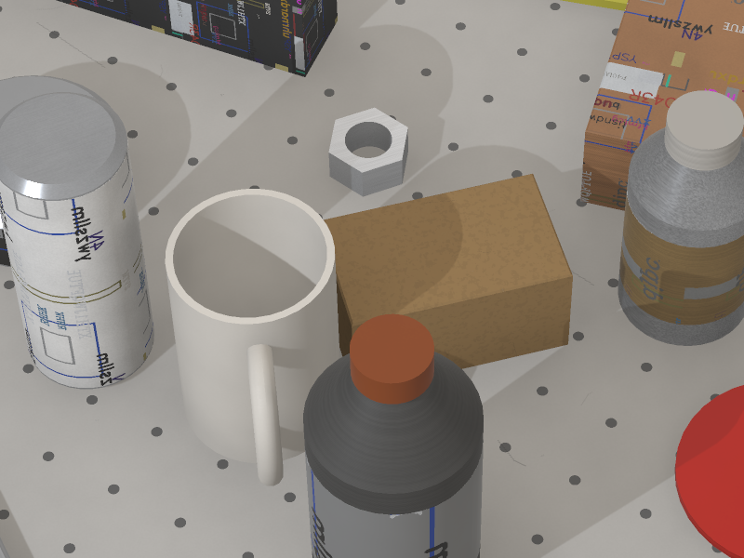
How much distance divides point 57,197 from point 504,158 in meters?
0.250

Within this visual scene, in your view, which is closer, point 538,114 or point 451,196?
point 451,196

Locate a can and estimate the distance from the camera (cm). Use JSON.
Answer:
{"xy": [74, 239], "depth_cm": 103.7}

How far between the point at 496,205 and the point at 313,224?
0.095 metres

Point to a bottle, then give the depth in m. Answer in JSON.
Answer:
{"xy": [686, 224], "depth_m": 1.067}

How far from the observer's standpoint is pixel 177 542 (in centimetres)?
107.8

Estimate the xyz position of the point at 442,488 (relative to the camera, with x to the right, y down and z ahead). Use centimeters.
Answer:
(2.5, 7.6, 97.9)

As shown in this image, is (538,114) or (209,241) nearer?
(209,241)

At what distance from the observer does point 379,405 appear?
96.3 centimetres

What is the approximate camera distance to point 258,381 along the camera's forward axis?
3.353ft

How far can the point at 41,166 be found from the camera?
1021 millimetres

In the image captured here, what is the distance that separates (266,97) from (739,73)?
213 millimetres

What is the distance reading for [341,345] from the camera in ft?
3.687

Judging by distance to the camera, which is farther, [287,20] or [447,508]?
[287,20]

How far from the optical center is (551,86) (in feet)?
3.992

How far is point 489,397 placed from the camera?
1.117m

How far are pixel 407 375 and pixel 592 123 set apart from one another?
0.229m

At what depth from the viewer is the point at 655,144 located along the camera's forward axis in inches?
42.36

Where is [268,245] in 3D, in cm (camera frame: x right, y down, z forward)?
(-4.1, -1.4, 108.4)
